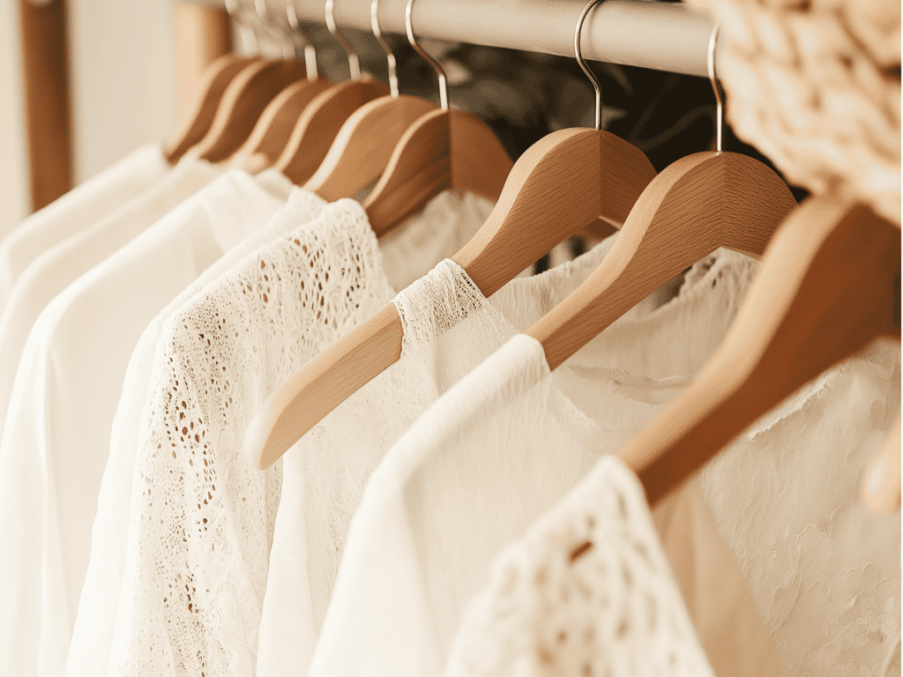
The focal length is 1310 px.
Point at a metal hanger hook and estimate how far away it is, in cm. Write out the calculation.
Pixel: (715, 87)
Edge pixels: (715, 25), (720, 152)
Size in pixels = sqrt((720 - 715)^2 + (152 - 25)^2) = 127 px
Real size: about 5.3 cm
Distance from the camera = focal length * real size / size in pixels = 1310 * 5.3 / 127 = 54.7 cm
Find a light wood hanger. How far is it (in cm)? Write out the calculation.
Pixel: (670, 237)
Edge pixels: (542, 348), (757, 161)
Size in pixels = sqrt((757 - 542)^2 + (348 - 161)^2) = 285 px
Real size: about 11.4 cm
Distance from the camera = focal length * real size / size in pixels = 1310 * 11.4 / 285 = 52.4 cm
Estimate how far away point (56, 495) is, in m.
0.596
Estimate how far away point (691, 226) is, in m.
0.529
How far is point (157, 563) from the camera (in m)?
0.536
